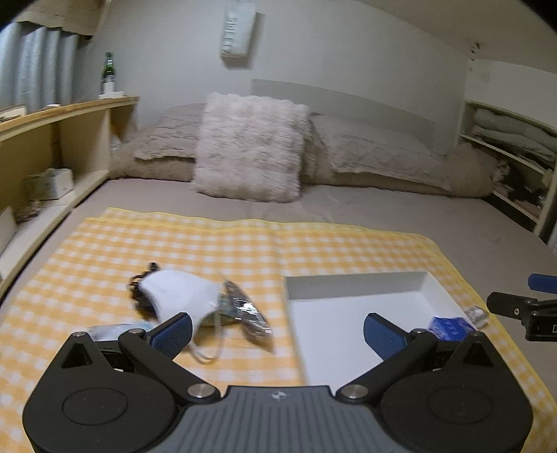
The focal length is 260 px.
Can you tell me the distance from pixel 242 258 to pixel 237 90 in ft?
3.103

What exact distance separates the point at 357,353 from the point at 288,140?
0.667 metres

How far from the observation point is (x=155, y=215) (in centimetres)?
62.8

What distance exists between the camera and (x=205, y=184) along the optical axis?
0.791 meters

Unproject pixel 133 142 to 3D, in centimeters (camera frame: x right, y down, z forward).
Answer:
(-53.6, -42.0, 79.6)

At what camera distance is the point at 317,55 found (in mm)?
996

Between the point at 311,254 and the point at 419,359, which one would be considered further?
the point at 311,254

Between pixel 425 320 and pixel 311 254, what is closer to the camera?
pixel 425 320

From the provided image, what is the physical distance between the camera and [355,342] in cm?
38.0

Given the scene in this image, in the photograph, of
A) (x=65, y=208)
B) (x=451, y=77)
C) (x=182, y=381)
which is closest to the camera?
(x=182, y=381)

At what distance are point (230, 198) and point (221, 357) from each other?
1.869 ft

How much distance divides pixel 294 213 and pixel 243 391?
0.707 m

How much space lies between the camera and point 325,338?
382mm

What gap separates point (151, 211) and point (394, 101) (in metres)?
1.366

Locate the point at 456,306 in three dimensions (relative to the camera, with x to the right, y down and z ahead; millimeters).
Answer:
(332, 95, 392)

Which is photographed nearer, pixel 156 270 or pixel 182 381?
pixel 182 381

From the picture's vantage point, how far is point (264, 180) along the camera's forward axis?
774mm

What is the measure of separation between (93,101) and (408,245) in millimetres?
1068

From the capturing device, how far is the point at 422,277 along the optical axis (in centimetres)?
48.5

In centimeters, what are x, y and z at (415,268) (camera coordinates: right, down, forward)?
(34.2, 3.2, 58.0)

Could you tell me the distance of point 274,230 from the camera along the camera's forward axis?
25.81 inches

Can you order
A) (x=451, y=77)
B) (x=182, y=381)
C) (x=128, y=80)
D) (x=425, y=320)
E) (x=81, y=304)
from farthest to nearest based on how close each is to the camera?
(x=451, y=77), (x=128, y=80), (x=425, y=320), (x=81, y=304), (x=182, y=381)

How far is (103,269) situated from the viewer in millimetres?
423
